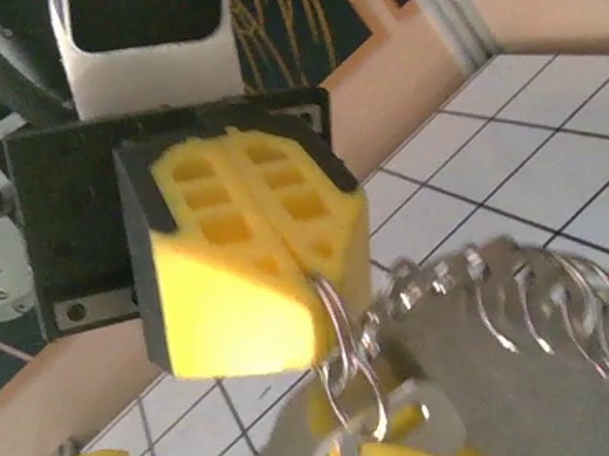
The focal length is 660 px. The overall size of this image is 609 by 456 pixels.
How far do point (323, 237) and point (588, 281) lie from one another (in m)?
0.05

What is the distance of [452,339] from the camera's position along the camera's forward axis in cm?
12.7

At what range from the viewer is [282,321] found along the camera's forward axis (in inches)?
4.92

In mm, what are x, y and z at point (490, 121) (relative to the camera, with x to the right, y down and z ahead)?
(195, -113, 719)

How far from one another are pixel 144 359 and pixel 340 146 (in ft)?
1.22

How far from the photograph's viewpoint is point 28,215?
0.17m

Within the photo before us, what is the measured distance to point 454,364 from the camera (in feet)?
0.42

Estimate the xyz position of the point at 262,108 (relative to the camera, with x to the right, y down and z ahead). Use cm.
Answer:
(-1.2, -3.3, 17.9)

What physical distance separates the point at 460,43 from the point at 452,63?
0.03 m

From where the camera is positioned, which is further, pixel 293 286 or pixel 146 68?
pixel 146 68

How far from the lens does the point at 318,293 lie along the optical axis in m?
0.12

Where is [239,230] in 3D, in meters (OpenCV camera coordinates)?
(-0.014, 0.001, 0.136)

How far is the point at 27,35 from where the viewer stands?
224 millimetres

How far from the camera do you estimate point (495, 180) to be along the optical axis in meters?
0.64

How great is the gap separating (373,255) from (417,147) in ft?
0.57

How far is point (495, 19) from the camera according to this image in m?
0.82

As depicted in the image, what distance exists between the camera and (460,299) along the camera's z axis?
127 millimetres

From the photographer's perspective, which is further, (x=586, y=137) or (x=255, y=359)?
(x=586, y=137)

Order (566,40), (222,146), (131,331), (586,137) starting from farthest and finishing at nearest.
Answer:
1. (131,331)
2. (566,40)
3. (586,137)
4. (222,146)

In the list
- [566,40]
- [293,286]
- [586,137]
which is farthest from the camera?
[566,40]

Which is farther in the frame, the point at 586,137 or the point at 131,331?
the point at 131,331

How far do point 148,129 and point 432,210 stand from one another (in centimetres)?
52.0

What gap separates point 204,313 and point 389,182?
2.130 ft
